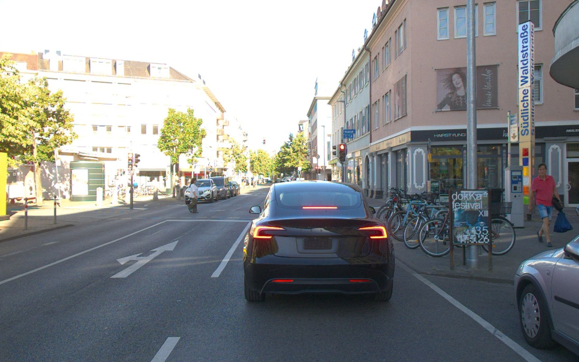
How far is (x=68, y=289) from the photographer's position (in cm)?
726

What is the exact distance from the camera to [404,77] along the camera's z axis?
2879 cm

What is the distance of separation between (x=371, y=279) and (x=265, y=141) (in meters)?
59.5

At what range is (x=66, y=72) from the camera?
257 feet

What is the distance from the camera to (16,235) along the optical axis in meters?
15.3

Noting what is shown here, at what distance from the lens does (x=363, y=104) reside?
43233 millimetres

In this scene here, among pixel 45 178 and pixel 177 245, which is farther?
pixel 45 178

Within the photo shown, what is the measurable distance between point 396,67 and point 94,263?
2473 centimetres

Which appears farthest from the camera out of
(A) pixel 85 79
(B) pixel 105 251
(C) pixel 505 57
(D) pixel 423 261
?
(A) pixel 85 79

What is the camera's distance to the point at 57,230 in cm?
1748

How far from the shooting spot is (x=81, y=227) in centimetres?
1825

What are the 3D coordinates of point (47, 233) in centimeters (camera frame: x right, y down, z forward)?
(-774, 158, 1684)

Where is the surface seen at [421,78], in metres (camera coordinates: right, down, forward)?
(6.95, -5.15, 27.08)

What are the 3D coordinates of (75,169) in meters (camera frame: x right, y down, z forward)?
(-14.85, -0.76, 36.37)

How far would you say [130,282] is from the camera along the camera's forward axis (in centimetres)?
752

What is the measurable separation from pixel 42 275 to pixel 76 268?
65 centimetres

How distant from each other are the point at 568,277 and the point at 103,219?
20681 millimetres

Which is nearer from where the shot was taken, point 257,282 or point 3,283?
point 257,282

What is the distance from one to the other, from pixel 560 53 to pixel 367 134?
3139cm

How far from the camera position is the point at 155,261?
9.46 metres

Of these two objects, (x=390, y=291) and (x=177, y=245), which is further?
(x=177, y=245)

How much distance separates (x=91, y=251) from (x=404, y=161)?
21.7 m

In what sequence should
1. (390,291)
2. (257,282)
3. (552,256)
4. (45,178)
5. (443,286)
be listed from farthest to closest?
(45,178), (443,286), (390,291), (257,282), (552,256)
